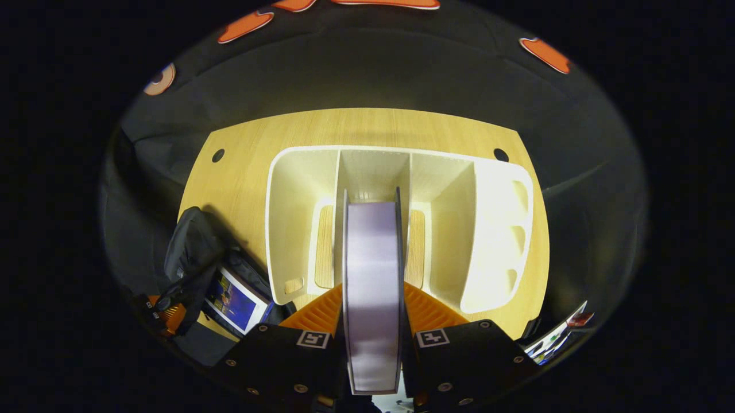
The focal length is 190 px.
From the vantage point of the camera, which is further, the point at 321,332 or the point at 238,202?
the point at 238,202

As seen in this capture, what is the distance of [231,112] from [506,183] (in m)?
0.661

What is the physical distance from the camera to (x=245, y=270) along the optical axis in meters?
0.295

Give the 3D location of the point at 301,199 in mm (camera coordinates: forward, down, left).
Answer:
(296, -23, 112)

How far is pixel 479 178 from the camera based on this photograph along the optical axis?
0.623 feet

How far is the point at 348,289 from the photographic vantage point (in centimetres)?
11.0

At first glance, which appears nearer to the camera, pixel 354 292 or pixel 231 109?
pixel 354 292

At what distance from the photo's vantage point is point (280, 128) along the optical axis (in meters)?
0.428

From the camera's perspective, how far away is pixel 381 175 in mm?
248

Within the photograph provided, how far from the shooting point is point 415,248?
0.346m

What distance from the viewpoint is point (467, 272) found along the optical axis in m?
0.192

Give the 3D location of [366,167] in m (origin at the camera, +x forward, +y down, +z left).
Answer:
(0.226, -0.063, 0.003)

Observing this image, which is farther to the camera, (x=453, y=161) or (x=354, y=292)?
(x=453, y=161)

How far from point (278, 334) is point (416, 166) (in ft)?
0.732

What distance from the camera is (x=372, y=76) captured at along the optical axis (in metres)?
0.278

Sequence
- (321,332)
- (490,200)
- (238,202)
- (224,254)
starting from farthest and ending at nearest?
1. (238,202)
2. (224,254)
3. (490,200)
4. (321,332)

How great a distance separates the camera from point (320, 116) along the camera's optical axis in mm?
425

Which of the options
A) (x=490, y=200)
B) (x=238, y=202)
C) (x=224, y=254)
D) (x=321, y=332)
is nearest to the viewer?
(x=321, y=332)

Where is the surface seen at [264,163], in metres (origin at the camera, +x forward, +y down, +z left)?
(0.401, -0.139, 0.261)

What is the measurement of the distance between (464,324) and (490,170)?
198 millimetres

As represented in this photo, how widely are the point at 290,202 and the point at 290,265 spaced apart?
110mm

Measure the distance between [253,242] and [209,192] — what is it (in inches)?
9.98

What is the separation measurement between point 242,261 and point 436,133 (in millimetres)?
543
